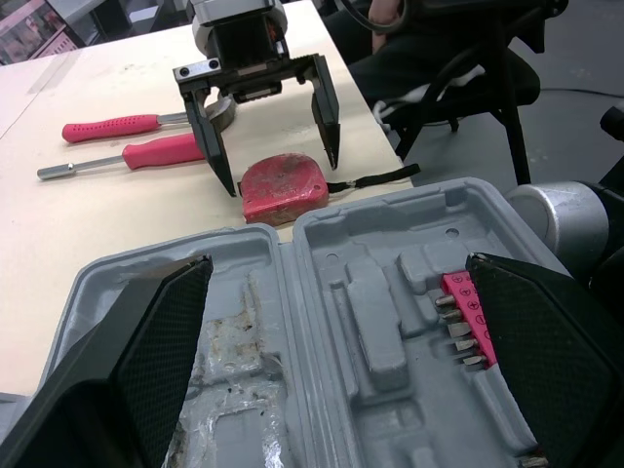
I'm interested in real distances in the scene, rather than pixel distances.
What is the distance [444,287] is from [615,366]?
0.438ft

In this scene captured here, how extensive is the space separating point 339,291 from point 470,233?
8.5cm

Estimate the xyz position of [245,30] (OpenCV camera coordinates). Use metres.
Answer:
(-0.038, -0.124, 0.227)

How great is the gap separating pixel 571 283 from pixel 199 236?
0.19 meters

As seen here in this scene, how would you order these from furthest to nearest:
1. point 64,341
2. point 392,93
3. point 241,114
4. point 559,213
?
point 392,93 → point 241,114 → point 559,213 → point 64,341

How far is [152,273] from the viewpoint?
8.0 cm

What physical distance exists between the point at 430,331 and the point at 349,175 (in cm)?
14.1

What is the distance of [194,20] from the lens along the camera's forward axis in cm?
22.6

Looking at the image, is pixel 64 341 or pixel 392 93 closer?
pixel 64 341

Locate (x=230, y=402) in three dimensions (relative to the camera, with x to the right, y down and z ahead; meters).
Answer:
(-0.034, 0.073, 0.168)

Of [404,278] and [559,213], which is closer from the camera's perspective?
[404,278]

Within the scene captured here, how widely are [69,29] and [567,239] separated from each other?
3.699ft

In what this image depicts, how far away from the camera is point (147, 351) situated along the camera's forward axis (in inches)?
2.53

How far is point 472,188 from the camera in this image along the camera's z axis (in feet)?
0.71

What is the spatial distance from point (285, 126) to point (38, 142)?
0.945ft

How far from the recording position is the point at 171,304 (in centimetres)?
7.4

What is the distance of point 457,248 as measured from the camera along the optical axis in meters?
0.20

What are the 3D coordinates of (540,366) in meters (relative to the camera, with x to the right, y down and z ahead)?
(0.044, 0.024, 0.071)

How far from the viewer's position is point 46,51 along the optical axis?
33.72 inches

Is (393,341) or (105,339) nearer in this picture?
(105,339)

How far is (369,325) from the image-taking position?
0.17 m

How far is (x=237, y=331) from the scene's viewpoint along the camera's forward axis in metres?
0.19

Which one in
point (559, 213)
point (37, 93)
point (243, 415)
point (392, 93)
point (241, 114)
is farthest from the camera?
point (392, 93)
